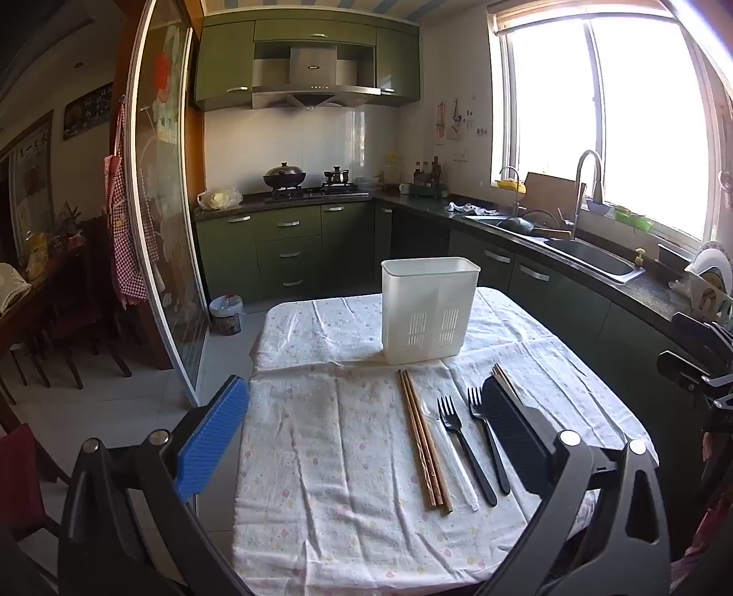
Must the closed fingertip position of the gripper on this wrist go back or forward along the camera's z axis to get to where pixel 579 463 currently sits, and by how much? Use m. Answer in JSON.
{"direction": "back", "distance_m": 0.083}

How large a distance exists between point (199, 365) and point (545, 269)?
1.71 m

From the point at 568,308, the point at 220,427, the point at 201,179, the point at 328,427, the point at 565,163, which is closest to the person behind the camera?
the point at 220,427

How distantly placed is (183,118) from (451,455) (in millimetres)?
1988

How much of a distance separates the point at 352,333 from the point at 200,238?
1616 mm

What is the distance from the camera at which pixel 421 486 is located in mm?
257

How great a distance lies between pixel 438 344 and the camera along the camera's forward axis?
44.7cm

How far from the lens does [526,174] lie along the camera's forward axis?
1432mm

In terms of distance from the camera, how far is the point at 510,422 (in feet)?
0.25

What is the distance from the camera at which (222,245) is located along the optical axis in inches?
67.99

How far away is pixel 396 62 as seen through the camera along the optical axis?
1665mm

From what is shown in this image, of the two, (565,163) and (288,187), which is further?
(288,187)

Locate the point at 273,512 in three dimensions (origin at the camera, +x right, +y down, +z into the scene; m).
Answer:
(-0.095, 0.221, 0.222)

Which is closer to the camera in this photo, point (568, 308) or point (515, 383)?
point (515, 383)

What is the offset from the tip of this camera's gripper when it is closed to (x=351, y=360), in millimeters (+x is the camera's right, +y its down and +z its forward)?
(-21, 65, 331)

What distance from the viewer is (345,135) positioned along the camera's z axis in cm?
220.4

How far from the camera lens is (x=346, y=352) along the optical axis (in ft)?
1.58

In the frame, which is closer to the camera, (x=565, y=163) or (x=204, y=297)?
(x=565, y=163)

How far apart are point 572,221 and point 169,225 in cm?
195.4

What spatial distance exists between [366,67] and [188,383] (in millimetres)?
2554

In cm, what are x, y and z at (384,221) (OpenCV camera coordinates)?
(13.8, -54.5, 189.9)

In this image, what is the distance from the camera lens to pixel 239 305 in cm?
176.9

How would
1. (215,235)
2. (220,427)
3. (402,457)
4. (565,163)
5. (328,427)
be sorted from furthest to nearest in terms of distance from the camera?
1. (215,235)
2. (565,163)
3. (328,427)
4. (402,457)
5. (220,427)

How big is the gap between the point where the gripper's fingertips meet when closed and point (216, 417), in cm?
7.1

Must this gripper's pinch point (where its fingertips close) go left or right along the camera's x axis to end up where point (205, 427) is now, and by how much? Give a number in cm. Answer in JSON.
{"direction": "left", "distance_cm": 5.0}

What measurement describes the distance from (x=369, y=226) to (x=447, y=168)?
0.77 meters

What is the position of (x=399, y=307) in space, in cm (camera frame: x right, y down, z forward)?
(5.0, 1.0, 39.9)
